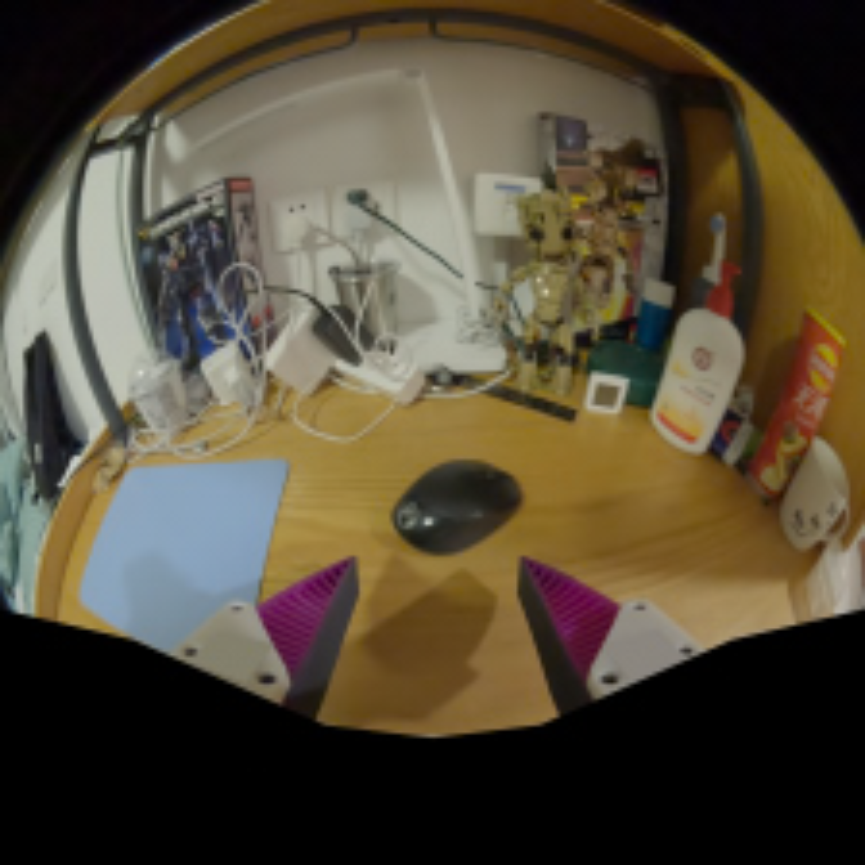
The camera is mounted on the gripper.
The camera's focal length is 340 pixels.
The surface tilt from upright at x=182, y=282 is 0°.
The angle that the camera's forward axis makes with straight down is 51°.
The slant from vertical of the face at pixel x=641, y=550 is 90°.
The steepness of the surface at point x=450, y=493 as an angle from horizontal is 7°.
